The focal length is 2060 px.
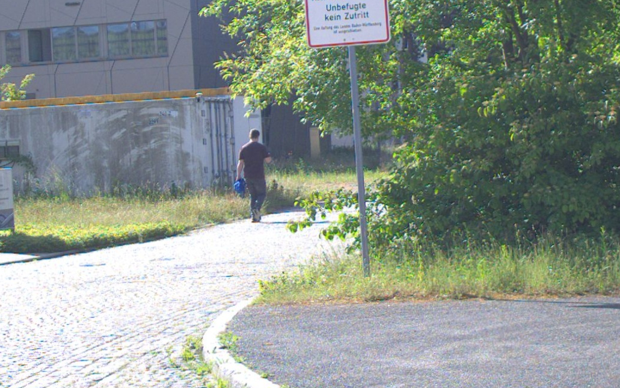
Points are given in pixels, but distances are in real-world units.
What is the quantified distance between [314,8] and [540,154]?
3772 millimetres

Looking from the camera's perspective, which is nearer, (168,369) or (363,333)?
(168,369)

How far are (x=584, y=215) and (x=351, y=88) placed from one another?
9.05 feet

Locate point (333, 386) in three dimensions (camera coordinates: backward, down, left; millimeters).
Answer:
(-11940, 1108, -135)

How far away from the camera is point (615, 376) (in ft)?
38.0

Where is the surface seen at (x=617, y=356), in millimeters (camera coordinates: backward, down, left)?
(-12817, 996, -1898)

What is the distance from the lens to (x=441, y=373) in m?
12.3

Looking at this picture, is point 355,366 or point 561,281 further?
point 561,281

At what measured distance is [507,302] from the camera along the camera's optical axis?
56.0 ft

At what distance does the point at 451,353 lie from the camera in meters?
13.3

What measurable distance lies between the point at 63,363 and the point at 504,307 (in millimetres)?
3772

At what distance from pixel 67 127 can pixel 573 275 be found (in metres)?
31.1

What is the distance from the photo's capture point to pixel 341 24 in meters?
18.4

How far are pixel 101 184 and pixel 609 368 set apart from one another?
35.8 m

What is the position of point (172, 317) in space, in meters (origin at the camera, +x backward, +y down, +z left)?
(-18.07, 1.08, 1.21)

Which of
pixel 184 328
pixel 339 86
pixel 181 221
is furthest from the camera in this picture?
pixel 181 221

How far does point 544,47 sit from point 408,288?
449cm

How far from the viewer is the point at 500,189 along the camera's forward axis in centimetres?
1963

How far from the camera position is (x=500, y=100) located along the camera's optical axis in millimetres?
19539

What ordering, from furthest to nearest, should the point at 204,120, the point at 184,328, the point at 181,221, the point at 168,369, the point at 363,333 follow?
the point at 204,120 > the point at 181,221 > the point at 184,328 > the point at 363,333 > the point at 168,369

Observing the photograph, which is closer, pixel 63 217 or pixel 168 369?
pixel 168 369

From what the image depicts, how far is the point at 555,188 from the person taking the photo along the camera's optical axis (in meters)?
19.2

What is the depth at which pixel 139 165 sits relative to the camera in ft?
154
